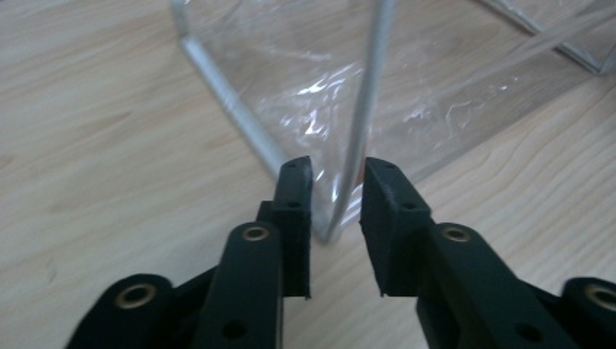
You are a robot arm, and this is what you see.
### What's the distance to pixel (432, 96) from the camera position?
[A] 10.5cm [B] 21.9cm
B

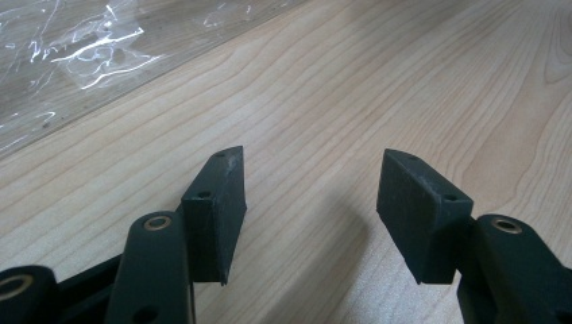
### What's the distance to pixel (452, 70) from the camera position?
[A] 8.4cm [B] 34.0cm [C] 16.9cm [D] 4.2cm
C

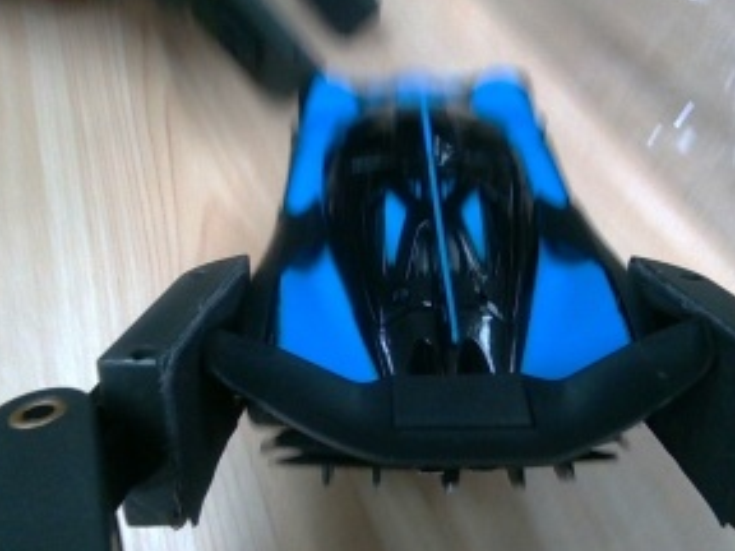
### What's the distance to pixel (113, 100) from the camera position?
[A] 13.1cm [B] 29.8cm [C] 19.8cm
C

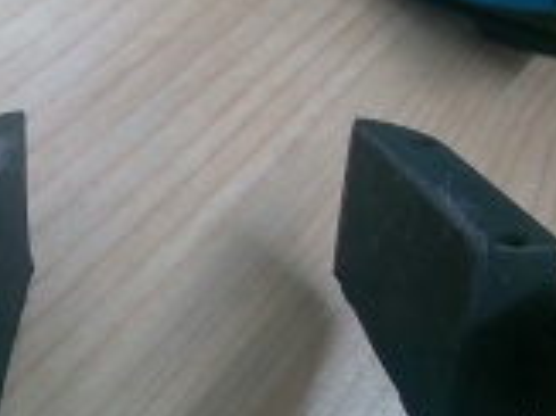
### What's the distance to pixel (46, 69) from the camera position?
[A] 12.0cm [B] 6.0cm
A

